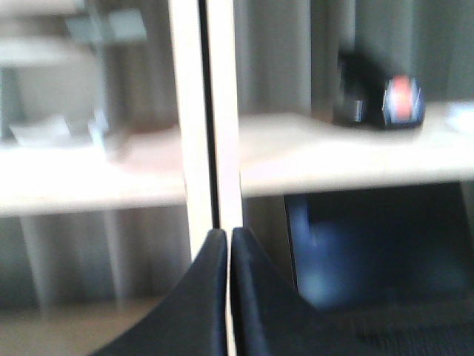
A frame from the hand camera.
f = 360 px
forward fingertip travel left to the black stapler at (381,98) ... 0.266m
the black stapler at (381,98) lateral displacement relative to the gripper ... Right by 0.160m
